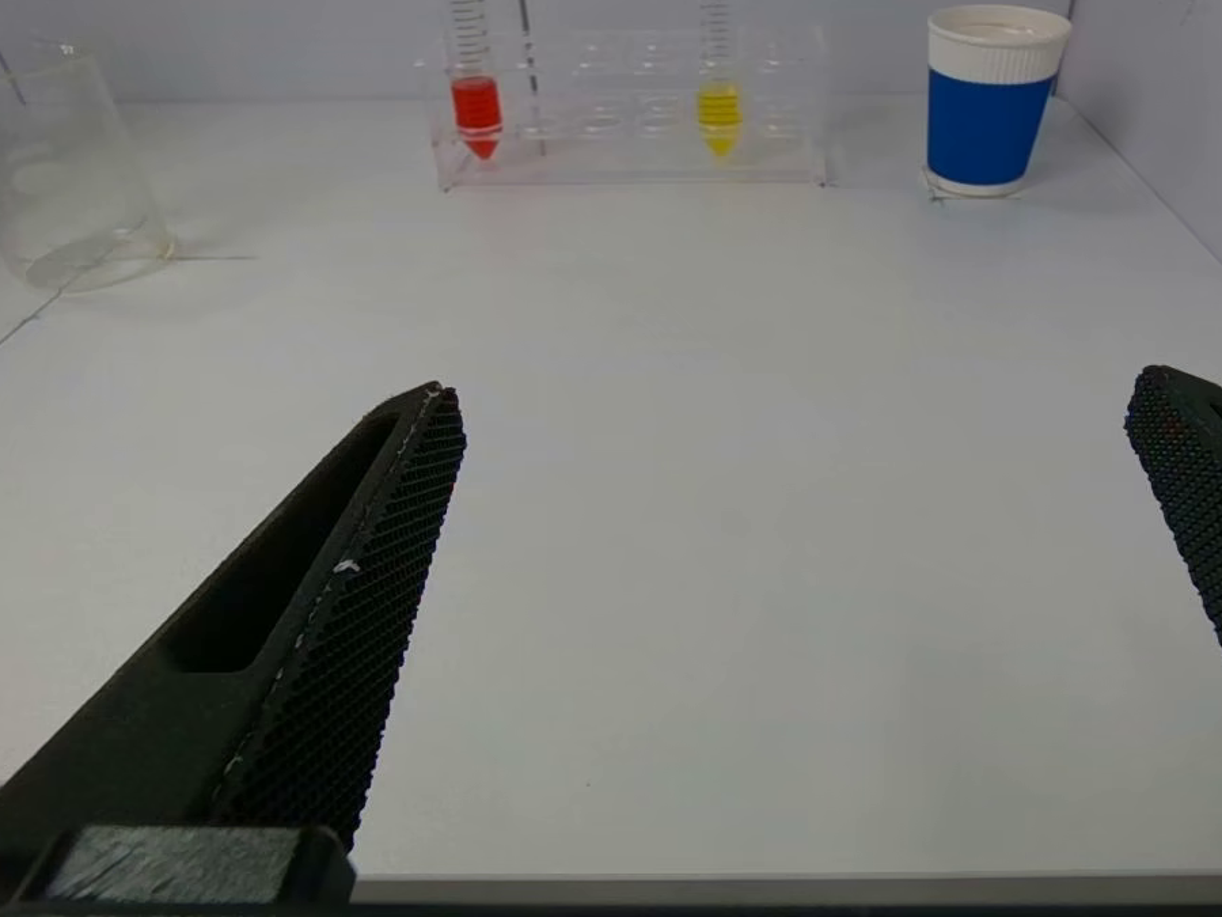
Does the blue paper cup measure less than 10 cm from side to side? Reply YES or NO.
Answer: YES
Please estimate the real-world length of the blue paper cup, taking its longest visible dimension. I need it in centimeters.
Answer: 11.0
